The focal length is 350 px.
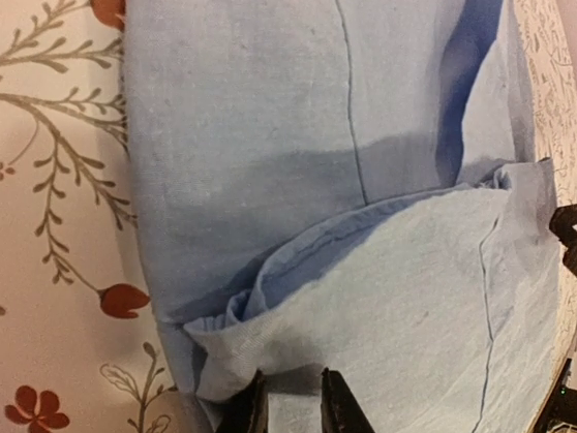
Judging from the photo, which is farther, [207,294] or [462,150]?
[462,150]

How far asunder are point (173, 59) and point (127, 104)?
0.016 m

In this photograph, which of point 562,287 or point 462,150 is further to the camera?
point 562,287

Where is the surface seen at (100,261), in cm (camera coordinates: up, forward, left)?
(-1.1, 7.3, 4.3)

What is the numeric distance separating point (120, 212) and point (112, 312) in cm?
2.4

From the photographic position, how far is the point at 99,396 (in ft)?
0.238

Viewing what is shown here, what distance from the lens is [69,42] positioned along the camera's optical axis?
0.065 meters

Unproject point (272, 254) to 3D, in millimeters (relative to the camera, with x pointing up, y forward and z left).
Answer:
(-10, 93, 4)

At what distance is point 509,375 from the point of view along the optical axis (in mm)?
182

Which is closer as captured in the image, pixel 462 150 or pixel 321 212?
pixel 321 212

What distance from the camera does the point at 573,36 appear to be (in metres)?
0.423

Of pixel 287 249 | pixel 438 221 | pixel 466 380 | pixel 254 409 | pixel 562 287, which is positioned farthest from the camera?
pixel 562 287

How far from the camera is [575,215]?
0.503 ft

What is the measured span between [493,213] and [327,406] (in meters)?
0.126

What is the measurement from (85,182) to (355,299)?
0.082 meters

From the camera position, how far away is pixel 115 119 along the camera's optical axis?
7.4 centimetres

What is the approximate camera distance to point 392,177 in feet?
0.391

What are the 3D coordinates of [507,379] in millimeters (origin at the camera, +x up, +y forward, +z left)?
(-107, 181, -140)

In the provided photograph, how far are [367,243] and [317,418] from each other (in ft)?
0.193

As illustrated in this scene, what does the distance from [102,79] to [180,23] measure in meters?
0.023

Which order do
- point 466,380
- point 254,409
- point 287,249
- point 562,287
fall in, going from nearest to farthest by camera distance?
point 254,409 < point 287,249 < point 466,380 < point 562,287

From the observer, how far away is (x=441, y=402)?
14.0 centimetres

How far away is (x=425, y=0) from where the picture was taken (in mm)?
132
